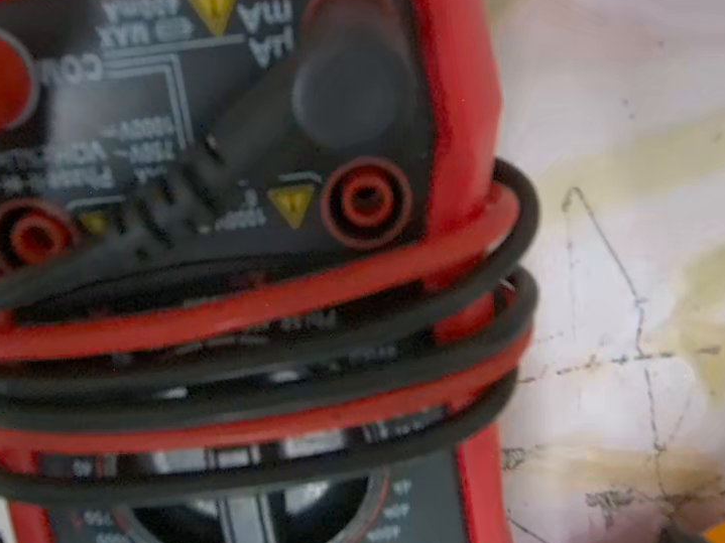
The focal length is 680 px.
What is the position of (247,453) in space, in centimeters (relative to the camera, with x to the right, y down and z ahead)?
(-1.5, 2.1, 8.8)

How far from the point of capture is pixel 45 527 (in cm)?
9.3

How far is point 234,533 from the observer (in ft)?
0.308

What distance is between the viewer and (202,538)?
95 millimetres

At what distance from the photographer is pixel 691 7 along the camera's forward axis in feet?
0.399

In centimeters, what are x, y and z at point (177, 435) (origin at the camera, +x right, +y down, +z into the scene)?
(-2.1, 1.7, 7.9)

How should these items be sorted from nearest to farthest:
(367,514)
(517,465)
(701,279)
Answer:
(367,514), (701,279), (517,465)

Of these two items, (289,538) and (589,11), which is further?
(589,11)

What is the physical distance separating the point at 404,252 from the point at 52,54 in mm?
44

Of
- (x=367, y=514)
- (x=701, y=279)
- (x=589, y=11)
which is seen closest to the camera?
(x=367, y=514)

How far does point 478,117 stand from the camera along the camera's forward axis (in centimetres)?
7.8

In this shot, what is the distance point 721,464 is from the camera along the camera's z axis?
0.548 ft

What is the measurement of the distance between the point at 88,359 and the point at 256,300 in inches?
0.83

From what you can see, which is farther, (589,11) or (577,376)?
(577,376)

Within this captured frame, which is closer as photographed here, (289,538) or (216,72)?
(216,72)

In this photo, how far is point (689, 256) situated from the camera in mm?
144

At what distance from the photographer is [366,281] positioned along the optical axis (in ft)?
0.255

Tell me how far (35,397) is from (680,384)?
0.438 feet

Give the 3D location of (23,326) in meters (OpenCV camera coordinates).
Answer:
(-0.039, 0.006, 0.078)

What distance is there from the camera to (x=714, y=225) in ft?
0.461

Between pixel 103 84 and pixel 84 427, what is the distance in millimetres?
36

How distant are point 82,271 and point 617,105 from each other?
0.332 ft
